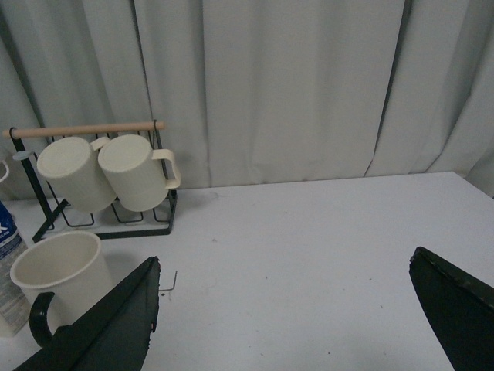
[request] What's the minimum gripper opening that fits around the cup at x=129, y=162? Measure in cm.
[reply] 10.0cm
[request] Need depth of the cup at x=129, y=162 from the camera. Measure in cm.
[reply] 42.7cm
